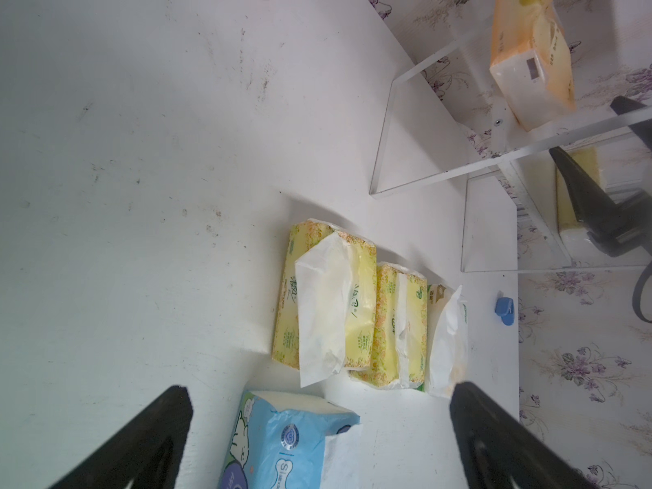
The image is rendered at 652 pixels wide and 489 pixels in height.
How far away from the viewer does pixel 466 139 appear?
63.0 cm

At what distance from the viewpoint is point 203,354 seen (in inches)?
8.75

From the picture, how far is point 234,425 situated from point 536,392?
2.712ft

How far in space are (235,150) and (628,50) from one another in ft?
2.130

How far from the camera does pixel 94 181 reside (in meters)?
0.187

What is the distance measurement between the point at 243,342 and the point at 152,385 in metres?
0.072

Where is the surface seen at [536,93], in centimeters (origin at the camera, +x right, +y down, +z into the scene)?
(19.8, -13.3, 25.9)

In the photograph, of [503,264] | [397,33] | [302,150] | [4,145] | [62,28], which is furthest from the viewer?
[503,264]

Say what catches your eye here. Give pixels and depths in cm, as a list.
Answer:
- yellow packs (364,305): 28.3 cm
- light blue pack (285,439): 20.2 cm
- counter (106,168): 19.2 cm

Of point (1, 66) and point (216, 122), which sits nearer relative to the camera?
point (1, 66)

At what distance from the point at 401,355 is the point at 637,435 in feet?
2.277

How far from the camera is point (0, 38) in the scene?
0.163m

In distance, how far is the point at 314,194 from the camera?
31.6cm

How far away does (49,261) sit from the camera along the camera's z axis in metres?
0.169

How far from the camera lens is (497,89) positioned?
0.278 m

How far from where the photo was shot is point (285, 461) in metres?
0.198

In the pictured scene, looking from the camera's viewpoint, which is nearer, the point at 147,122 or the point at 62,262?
the point at 62,262

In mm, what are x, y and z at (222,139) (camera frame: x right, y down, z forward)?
(-95, -90, 249)
